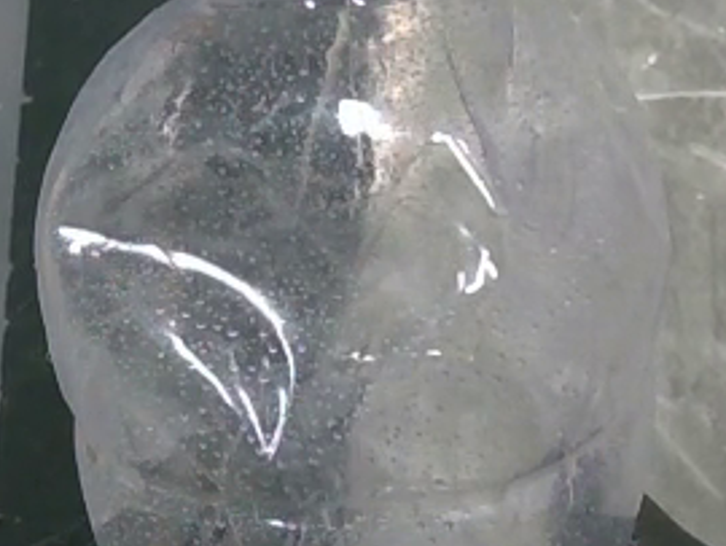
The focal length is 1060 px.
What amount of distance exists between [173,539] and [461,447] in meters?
0.02

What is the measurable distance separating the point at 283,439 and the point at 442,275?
1.6 cm

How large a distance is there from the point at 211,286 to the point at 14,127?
1.031 ft

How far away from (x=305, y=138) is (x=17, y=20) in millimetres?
326

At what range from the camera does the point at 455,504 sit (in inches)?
2.95

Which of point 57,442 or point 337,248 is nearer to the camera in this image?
point 337,248

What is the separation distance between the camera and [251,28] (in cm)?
7.8

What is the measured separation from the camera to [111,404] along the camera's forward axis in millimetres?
80

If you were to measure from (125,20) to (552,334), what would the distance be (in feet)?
1.03

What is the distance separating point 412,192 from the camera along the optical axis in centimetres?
7.4

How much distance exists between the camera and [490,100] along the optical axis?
7.6cm

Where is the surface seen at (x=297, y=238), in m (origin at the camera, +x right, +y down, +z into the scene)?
(-0.005, -0.002, 0.075)

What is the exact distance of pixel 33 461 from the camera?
35.3 cm

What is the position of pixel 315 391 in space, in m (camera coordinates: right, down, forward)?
(-0.003, 0.008, 0.074)

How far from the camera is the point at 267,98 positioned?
0.08 m

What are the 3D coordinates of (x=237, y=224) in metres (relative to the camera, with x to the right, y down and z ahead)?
(-0.009, -0.003, 0.076)

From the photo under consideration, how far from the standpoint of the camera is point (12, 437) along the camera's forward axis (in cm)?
35.6

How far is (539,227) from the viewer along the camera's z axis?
0.251 ft
